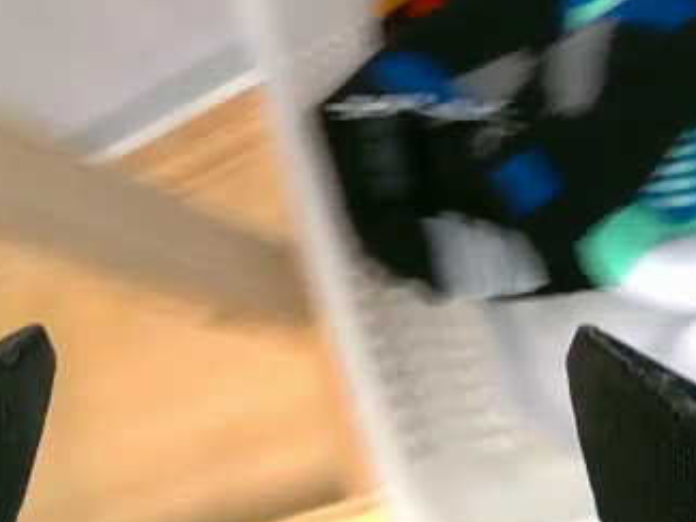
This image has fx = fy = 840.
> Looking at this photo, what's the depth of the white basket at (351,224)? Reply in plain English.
I'd say 35.7 cm.
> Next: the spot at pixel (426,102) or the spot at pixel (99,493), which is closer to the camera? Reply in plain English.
The spot at pixel (426,102) is closer.
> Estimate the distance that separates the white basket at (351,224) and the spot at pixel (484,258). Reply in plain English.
About 5.8 cm, straight-line.
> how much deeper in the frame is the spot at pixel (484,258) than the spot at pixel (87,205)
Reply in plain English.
About 7.5 cm further away.
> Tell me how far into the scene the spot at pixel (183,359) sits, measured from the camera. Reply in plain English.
Maybe 49.1 cm.
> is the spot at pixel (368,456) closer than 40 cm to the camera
Yes.
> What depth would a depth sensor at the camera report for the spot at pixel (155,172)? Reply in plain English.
The depth is 48.1 cm.
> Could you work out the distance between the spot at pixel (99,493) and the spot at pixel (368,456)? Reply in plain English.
They're about 24.3 cm apart.
